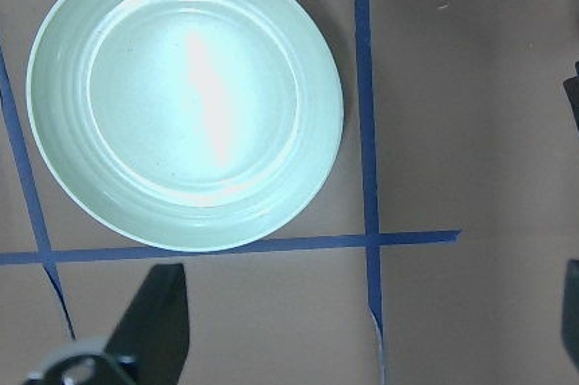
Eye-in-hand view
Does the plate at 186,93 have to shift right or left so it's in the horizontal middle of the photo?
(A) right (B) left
(A)

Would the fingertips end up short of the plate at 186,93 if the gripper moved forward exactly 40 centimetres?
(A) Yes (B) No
(B)

